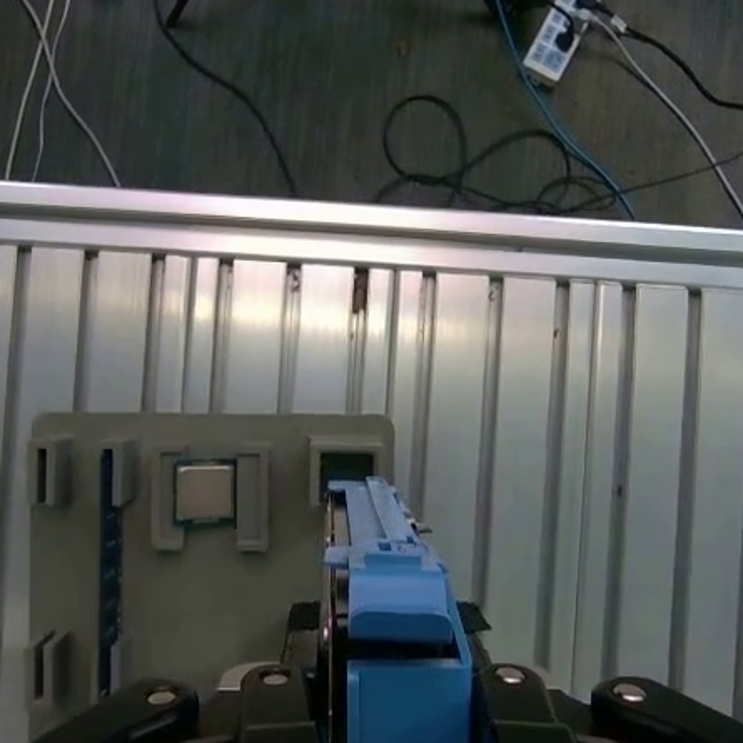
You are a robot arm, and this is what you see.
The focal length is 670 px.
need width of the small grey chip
3.3cm

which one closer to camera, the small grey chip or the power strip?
the small grey chip

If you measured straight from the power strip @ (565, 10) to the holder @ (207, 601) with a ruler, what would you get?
126.5cm

